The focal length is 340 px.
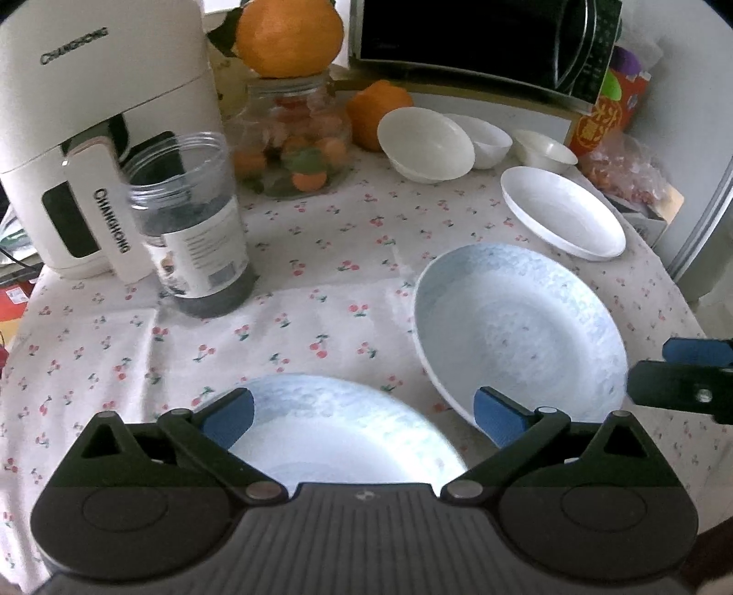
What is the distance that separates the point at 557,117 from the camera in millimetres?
495

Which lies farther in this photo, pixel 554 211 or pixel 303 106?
pixel 554 211

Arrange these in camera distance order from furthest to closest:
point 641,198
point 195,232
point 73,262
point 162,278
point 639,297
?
point 641,198, point 639,297, point 73,262, point 162,278, point 195,232

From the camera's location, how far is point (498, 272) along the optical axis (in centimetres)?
27.3

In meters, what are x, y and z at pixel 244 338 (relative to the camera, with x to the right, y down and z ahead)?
(-0.082, 0.020, 0.227)

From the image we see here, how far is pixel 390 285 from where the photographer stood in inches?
10.47

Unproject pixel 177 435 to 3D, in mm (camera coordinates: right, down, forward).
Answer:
(-50, 34, 77)

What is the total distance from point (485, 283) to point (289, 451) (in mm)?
197

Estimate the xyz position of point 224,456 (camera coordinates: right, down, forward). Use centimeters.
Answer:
(-3.3, 3.5, 7.0)

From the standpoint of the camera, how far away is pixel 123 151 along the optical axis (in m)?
0.19

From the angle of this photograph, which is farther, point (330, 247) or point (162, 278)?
point (330, 247)

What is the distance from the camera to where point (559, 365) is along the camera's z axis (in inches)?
8.85

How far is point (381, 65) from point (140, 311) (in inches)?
20.11

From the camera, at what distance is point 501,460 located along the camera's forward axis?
68 millimetres

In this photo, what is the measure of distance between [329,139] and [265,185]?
8.3cm

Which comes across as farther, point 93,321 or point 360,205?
point 360,205

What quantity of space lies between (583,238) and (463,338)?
0.837ft

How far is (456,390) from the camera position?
0.21 meters

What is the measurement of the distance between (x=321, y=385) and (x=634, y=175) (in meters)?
0.80

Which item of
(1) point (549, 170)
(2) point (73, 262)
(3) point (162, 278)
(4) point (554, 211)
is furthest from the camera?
(1) point (549, 170)

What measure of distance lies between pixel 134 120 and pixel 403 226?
257 mm

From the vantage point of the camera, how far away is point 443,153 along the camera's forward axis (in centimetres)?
36.7

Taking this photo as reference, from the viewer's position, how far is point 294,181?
0.32m
